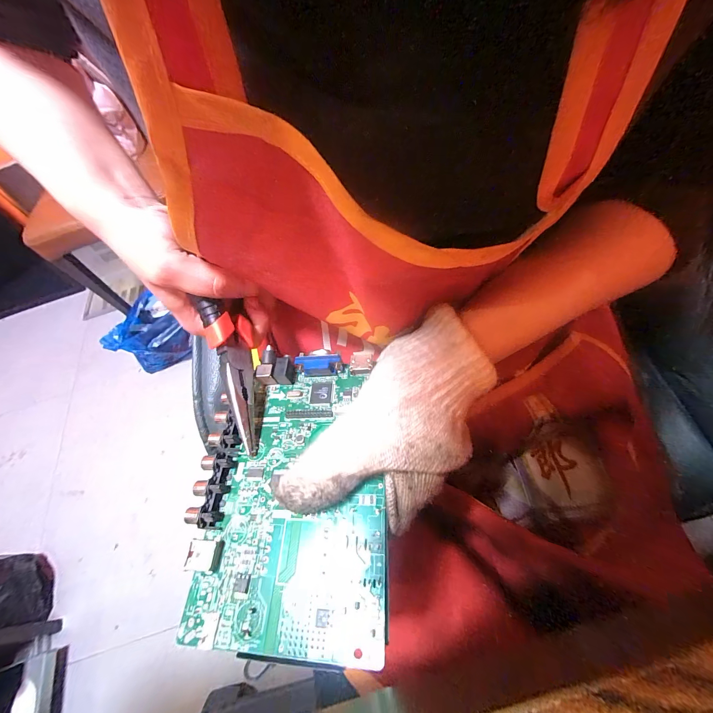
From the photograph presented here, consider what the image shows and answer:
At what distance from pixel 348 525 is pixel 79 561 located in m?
1.086

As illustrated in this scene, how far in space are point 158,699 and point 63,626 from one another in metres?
0.299

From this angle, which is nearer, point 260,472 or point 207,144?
point 207,144

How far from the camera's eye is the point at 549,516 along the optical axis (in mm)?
242

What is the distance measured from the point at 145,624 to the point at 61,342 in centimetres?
110.1

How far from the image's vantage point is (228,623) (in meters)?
0.145

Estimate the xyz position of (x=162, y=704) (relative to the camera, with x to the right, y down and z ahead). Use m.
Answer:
(-0.408, 0.733, 0.666)

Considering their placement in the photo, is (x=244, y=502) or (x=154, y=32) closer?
(x=154, y=32)

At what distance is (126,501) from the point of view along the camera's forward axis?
895mm

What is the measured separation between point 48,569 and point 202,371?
92.3 centimetres

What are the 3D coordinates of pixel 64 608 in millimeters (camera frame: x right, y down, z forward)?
(-715, 616, 773)

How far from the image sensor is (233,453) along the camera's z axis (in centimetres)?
19.1

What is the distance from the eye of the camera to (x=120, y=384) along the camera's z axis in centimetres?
110.7

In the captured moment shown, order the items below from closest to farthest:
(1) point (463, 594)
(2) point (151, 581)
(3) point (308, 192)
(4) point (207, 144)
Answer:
(4) point (207, 144)
(3) point (308, 192)
(1) point (463, 594)
(2) point (151, 581)

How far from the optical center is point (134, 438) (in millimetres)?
1006

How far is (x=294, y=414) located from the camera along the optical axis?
0.655 feet

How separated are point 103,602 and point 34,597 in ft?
0.567

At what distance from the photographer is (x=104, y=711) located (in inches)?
26.38

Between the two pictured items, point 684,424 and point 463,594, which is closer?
point 463,594

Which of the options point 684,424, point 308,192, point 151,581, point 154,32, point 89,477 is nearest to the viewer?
point 154,32

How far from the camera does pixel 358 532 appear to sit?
0.156 meters

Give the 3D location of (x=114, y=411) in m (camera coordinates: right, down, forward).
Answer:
(-0.807, 0.183, 1.054)

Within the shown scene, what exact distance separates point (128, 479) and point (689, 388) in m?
1.251
